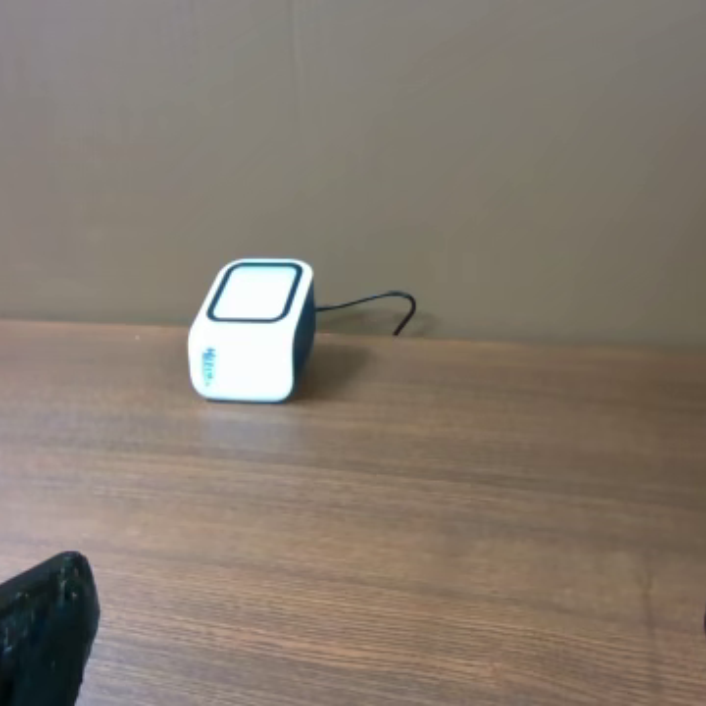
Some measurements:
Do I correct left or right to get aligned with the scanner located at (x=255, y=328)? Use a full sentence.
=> Relative to the gripper, the scanner located at (x=255, y=328) is on the left.
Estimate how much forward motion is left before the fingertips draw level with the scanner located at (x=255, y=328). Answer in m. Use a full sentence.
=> The forward offset of the scanner located at (x=255, y=328) from the gripper's fingertips along the approach axis is 0.402 m.
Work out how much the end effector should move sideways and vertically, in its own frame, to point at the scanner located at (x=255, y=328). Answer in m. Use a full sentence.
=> To center the scanner located at (x=255, y=328) on the tool axis, the gripper moves 0.121 m to the left and 0.126 m down.
